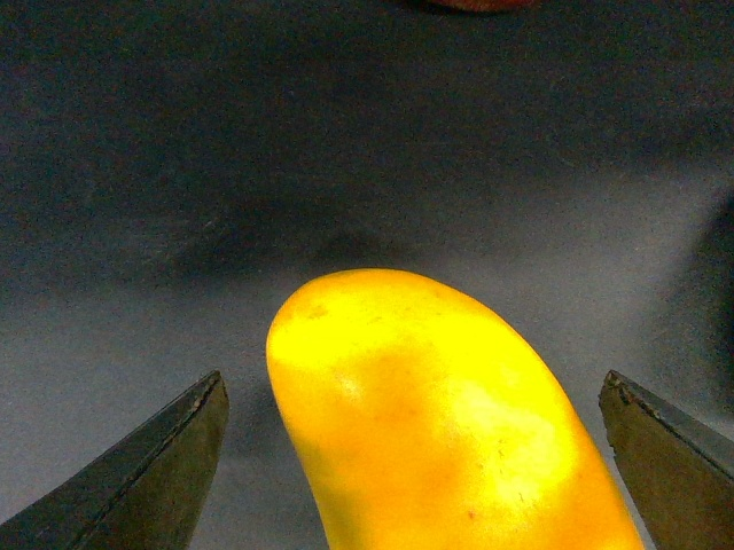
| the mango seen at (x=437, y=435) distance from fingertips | 2 centimetres. |
